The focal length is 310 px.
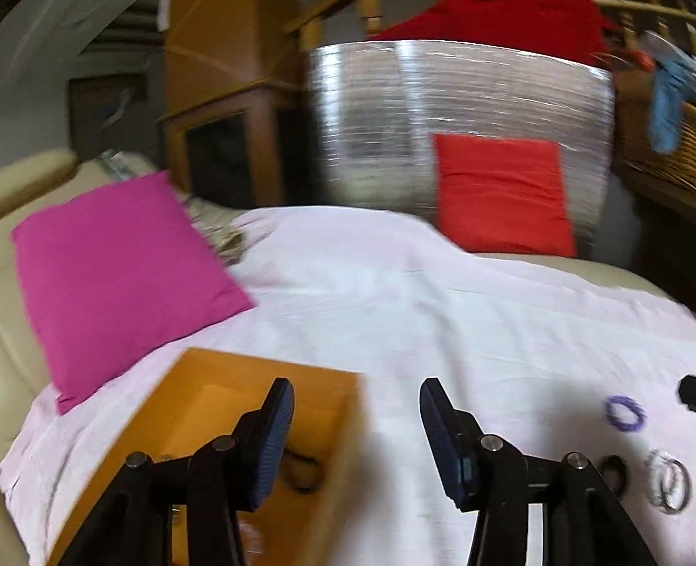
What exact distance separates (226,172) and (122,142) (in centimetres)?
362.0

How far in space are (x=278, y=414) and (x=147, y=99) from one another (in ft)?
17.39

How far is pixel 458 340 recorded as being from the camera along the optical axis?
360 mm

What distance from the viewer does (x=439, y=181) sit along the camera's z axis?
2.663 feet

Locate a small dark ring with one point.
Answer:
(613, 468)

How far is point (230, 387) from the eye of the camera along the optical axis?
30.4 centimetres

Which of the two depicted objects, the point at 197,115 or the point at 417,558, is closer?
the point at 417,558

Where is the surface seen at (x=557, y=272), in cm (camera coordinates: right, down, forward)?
(42.2, -3.0, 51.3)

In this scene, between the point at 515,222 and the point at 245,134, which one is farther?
the point at 245,134

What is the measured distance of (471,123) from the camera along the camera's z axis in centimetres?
79.4

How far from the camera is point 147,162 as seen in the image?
0.81 m

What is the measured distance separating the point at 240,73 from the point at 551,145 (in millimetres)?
951

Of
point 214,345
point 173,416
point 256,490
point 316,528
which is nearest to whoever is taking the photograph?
point 256,490

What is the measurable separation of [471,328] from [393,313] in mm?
117

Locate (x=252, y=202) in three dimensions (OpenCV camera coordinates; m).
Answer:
(-0.297, -0.254, 0.901)

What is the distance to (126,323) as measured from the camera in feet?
1.16

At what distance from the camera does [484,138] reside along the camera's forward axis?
0.78 metres

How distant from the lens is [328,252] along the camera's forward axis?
57.7 cm
